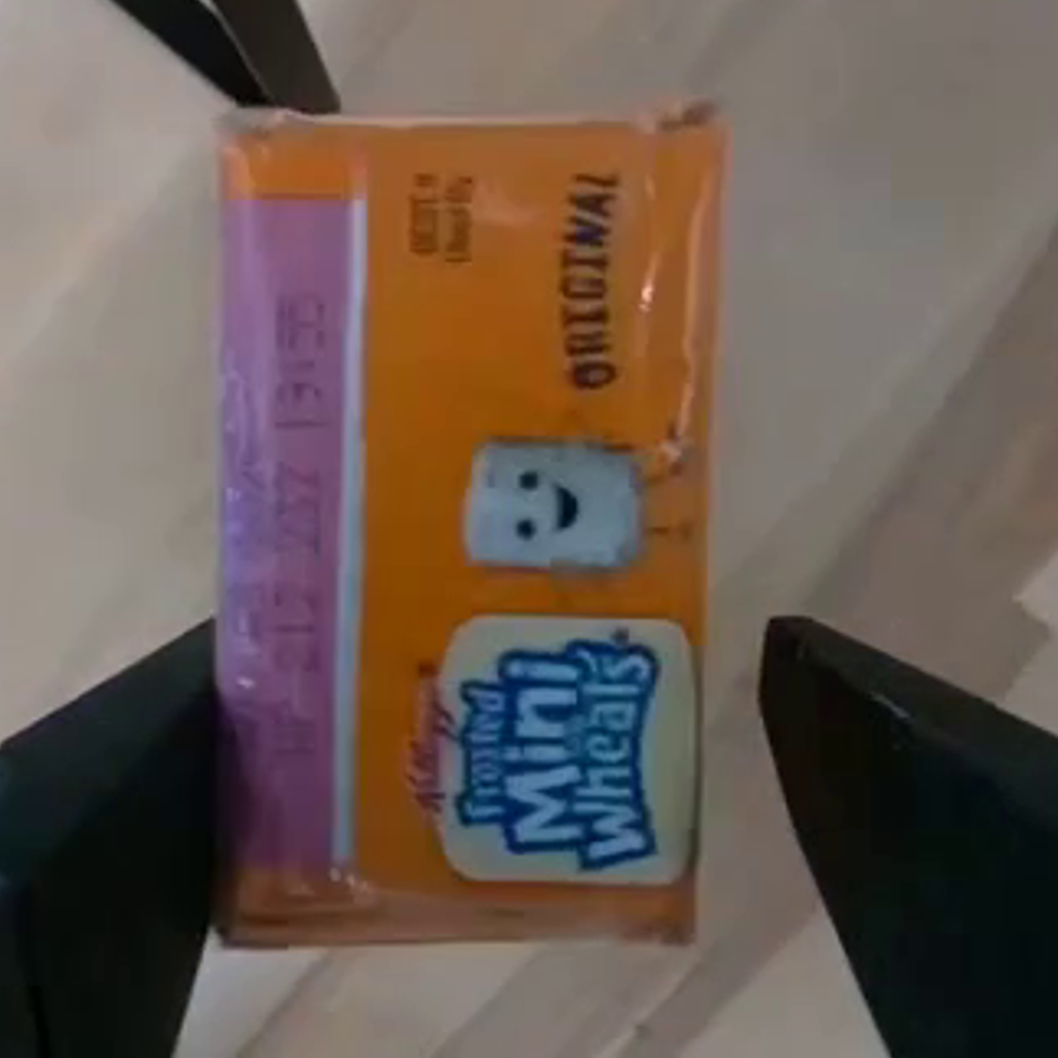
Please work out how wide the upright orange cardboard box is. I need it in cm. Just about 3.9 cm.
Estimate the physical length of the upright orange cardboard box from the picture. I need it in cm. 6.7 cm or so.
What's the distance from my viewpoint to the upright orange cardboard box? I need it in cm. About 8.4 cm from the camera.
